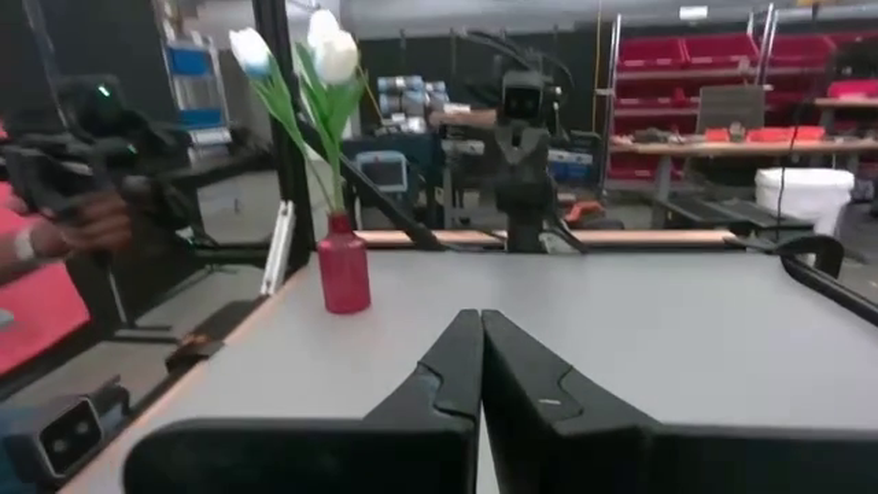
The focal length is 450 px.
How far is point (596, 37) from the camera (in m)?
4.200
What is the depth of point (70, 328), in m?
2.001
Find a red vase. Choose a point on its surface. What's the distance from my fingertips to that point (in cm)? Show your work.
Where the fingertips would meet: at (484, 325), depth ≈ 10.9 cm
Red vase: at (343, 268), depth ≈ 53.7 cm
Forward = object depth − fingertip depth = 53.7 − 10.9 = 42.8 cm
Right of the fingertips ≈ -12.9 cm
Down from the fingertips ≈ 0.3 cm
Straight-line distance = √(forward² + right² + down²) = √(42.8² + (-12.9)² + 0.3²) = 44.7 cm
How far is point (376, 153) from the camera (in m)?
2.659
